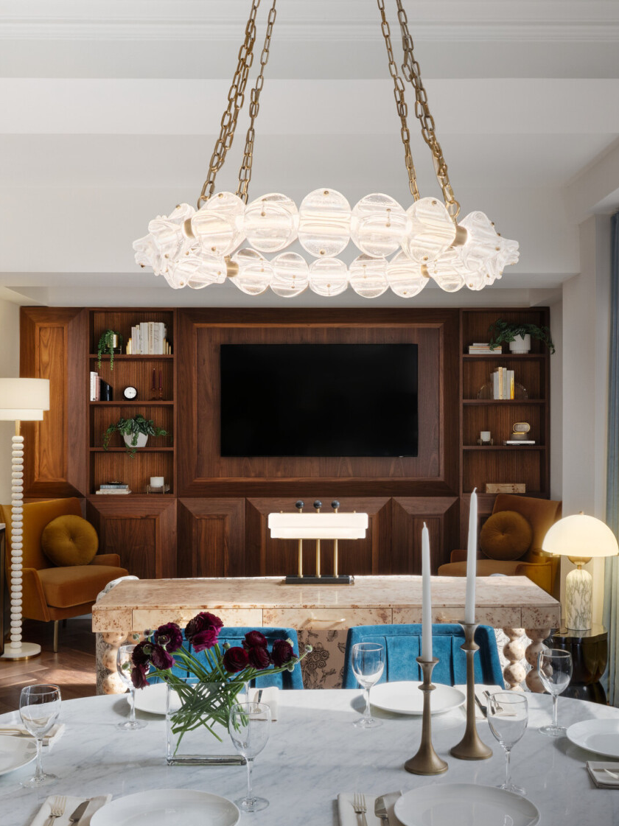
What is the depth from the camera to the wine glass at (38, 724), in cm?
164.4
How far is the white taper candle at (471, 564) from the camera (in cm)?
166.2
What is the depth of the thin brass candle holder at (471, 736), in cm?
176.3
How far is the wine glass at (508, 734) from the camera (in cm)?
159.9
